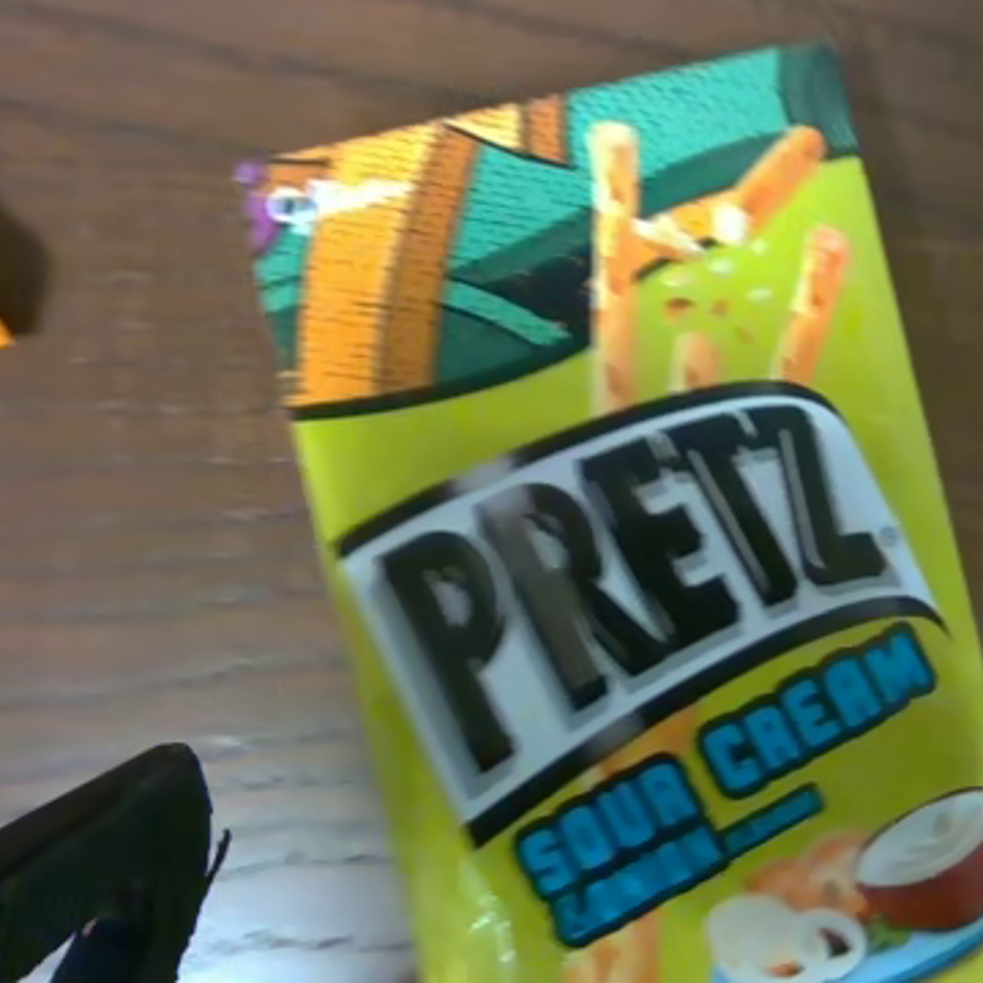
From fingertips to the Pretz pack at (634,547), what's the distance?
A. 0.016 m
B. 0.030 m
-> B. 0.030 m
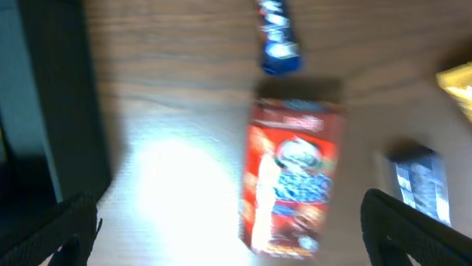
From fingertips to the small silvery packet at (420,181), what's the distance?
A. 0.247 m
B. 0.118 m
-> A. 0.247 m
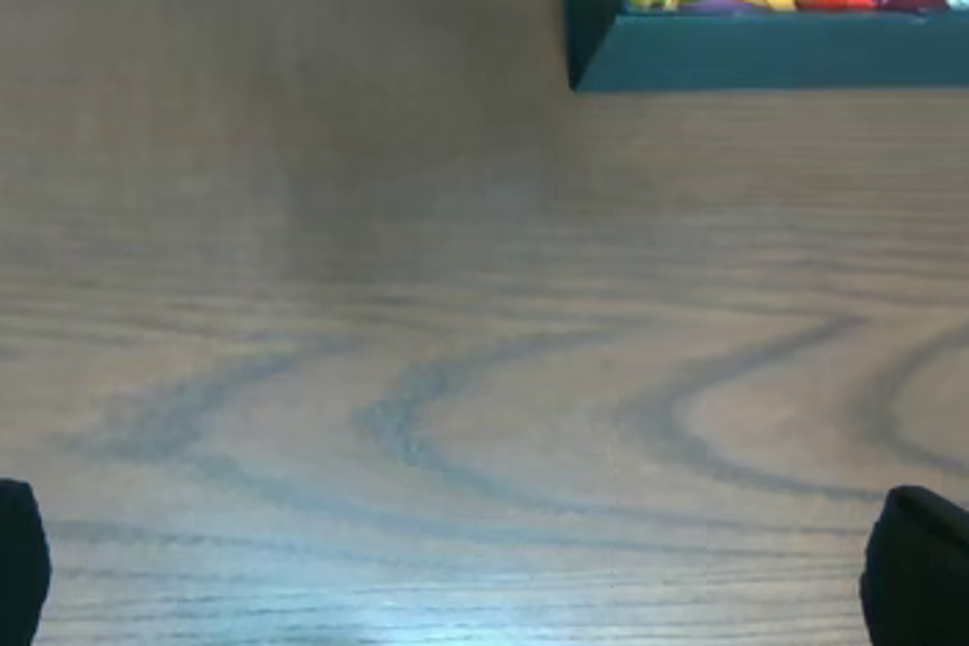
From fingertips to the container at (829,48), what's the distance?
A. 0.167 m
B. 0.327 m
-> B. 0.327 m
